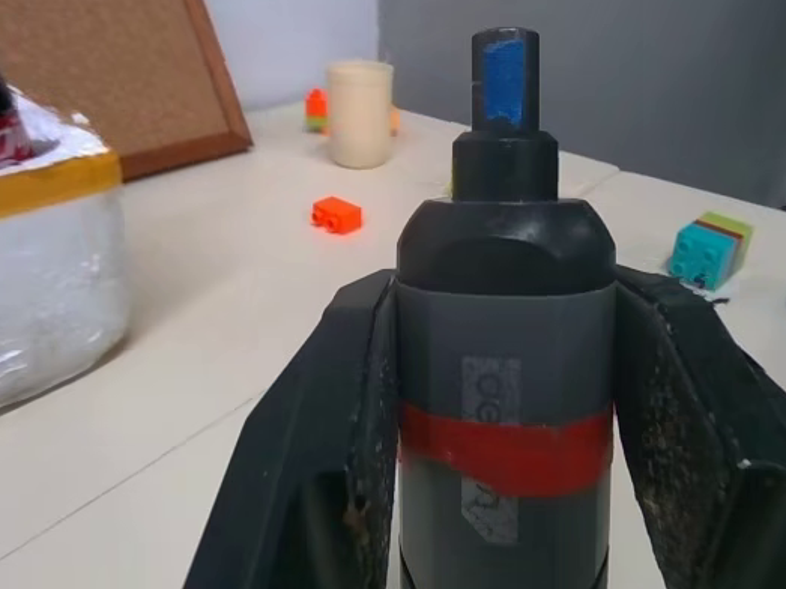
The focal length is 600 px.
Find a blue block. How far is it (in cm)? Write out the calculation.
Position in the image: (702, 256)
Edges: (673, 247), (731, 266)
Size in the image = √((731 - 673)² + (266 - 247)²) = 61 px
Real size ≈ 3.7 cm
Distance = focal length × real size / size in the image = 600 × 3.7 / 61 = 36.4 cm
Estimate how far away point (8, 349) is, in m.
0.229
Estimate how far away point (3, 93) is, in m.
0.233
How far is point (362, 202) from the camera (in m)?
0.477
